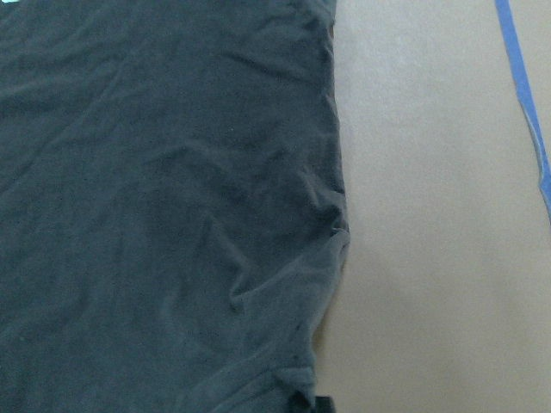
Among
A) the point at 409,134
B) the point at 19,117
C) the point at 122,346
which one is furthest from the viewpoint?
the point at 19,117

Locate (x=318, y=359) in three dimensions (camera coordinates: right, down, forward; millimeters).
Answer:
(25, 93, 239)

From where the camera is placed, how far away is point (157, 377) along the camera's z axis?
24.5 centimetres

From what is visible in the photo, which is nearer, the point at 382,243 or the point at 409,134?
the point at 382,243

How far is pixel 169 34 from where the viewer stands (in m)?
0.329

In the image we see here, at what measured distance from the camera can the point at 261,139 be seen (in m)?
0.286

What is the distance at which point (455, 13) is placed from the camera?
302 mm

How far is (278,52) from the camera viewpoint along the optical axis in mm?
310

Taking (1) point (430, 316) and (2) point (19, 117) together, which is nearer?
(1) point (430, 316)

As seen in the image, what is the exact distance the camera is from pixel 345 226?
0.825 ft

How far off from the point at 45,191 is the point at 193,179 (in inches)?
4.47

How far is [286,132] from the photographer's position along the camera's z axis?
28.4cm

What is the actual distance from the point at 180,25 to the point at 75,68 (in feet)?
0.304

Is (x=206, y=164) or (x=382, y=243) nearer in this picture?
(x=382, y=243)

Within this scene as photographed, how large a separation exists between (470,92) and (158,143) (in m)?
0.228

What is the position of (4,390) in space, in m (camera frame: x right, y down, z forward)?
(-0.173, 0.118, 0.251)

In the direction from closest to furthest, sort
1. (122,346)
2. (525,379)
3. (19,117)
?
(525,379), (122,346), (19,117)

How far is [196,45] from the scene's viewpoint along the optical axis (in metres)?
0.324

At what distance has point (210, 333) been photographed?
0.248 meters

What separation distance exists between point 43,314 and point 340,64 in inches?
10.83

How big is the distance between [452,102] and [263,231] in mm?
160

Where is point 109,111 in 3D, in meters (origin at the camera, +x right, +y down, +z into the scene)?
(-0.130, -0.073, 0.310)

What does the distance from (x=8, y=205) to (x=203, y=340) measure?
7.18 inches
